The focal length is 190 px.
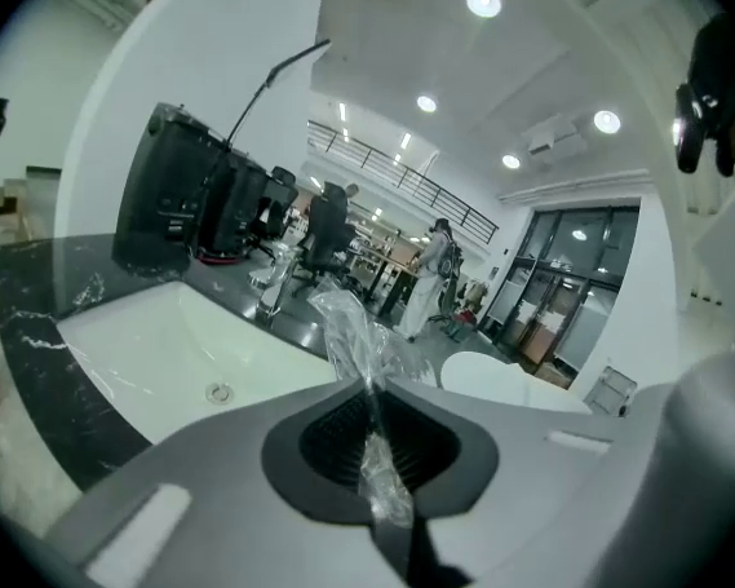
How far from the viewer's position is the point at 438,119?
13.623 ft

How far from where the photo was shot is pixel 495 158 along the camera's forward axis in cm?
433.4

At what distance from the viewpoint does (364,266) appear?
18.280 ft

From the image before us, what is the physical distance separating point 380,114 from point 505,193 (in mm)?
5057

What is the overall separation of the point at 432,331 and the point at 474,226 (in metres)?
4.458

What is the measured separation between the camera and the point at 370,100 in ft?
14.424

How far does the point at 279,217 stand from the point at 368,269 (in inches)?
144.12

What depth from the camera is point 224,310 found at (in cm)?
36.9

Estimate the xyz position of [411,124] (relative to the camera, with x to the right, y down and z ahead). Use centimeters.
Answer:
(138.0, -531.5, 476.6)

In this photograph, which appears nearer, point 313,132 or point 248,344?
point 248,344

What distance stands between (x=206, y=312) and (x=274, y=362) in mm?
183

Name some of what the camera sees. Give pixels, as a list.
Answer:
- bag [355, 339]

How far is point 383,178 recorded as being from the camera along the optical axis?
16.851ft

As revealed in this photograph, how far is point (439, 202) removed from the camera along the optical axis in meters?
5.493

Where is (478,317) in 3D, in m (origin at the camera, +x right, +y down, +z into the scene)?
(3.322, 0.735, 5.357)

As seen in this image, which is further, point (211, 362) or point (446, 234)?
point (446, 234)

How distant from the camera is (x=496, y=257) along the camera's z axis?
17.570 feet

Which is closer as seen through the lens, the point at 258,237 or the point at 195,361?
the point at 195,361
